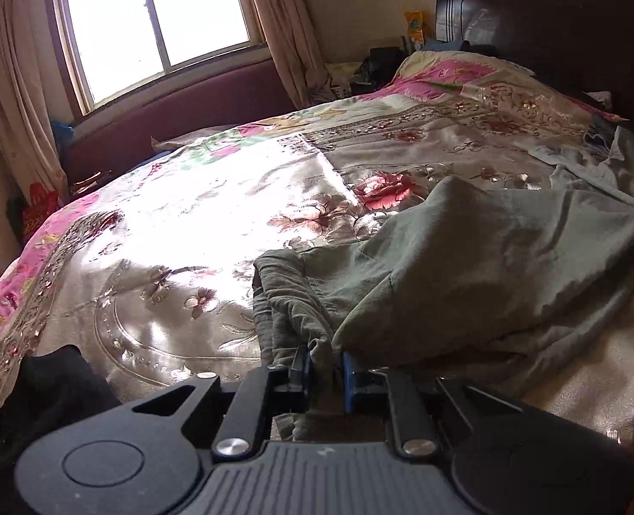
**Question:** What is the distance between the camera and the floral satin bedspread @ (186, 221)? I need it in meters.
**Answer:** Estimated at 0.489 meters.

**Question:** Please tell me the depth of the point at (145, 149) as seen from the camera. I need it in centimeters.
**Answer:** Depth: 178.4 centimeters.

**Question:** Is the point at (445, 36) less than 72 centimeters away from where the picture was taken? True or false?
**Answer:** False.

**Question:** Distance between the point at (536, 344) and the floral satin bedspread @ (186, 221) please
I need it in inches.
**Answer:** Around 19.5 inches.

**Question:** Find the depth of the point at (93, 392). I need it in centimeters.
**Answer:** Close to 19.7 centimeters.

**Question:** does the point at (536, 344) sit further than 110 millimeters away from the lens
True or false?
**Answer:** True.

